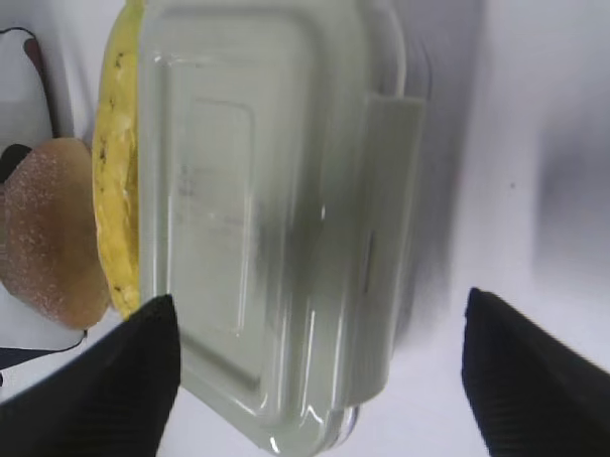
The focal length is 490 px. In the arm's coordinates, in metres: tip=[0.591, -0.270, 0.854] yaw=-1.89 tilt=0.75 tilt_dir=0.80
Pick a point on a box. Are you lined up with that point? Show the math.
Box: pixel (262, 201)
Spot straight below the gripper: (354, 312)
Offset right in the picture ≈ -0.026 m
Offset up in the picture ≈ 0.029 m
Picture right, in the arm's axes = (cos(yaw), sin(yaw)) = (cos(-1.89), sin(-1.89)) = (-0.314, -0.949)
Picture up, in the arm's axes = (-sin(yaw), cos(yaw)) = (0.949, -0.314)
Move = offset right × picture right + offset up × picture up = -0.026 × (-0.314, -0.949) + 0.029 × (0.949, -0.314) = (0.036, 0.016) m
New position = tip + move = (0.591, -0.270) + (0.036, 0.016) = (0.627, -0.254) m
Distance to move = √(0.036² + 0.016²) = 0.039 m
Lined up (within 0.02 m)? 0.039 ≥ 0.02, so no
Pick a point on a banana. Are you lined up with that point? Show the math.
Banana: pixel (116, 181)
Spot straight below the gripper: (354, 312)
Offset right in the picture ≈ -0.155 m
Offset up in the picture ≈ 0.031 m
Picture right, in the arm's axes = (cos(yaw), sin(yaw)) = (cos(-1.89), sin(-1.89)) = (-0.314, -0.949)
Picture up, in the arm's axes = (-sin(yaw), cos(yaw)) = (0.949, -0.314)
Move = offset right × picture right + offset up × picture up = -0.155 × (-0.314, -0.949) + 0.031 × (0.949, -0.314) = (0.078, 0.137) m
New position = tip + move = (0.591, -0.270) + (0.078, 0.137) = (0.669, -0.133) m
Distance to move = √(0.078² + 0.137²) = 0.158 m
Lined up (within 0.02 m)? 0.158 ≥ 0.02, so no
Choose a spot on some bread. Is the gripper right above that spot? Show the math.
Bread: pixel (45, 243)
Spot straight below the gripper: (354, 312)
Offset right in the picture ≈ -0.217 m
Offset up in the picture ≈ -0.004 m
Picture right, in the arm's axes = (cos(yaw), sin(yaw)) = (cos(-1.89), sin(-1.89)) = (-0.314, -0.949)
Picture up, in the arm's axes = (-sin(yaw), cos(yaw)) = (0.949, -0.314)
Move = offset right × picture right + offset up × picture up = -0.217 × (-0.314, -0.949) + (-0.004) × (0.949, -0.314) = (0.064, 0.207) m
New position = tip + move = (0.591, -0.270) + (0.064, 0.207) = (0.655, -0.063) m
Distance to move = √(0.064² + 0.207²) = 0.217 m
Lined up (within 0.02 m)? 0.217 ≥ 0.02, so no
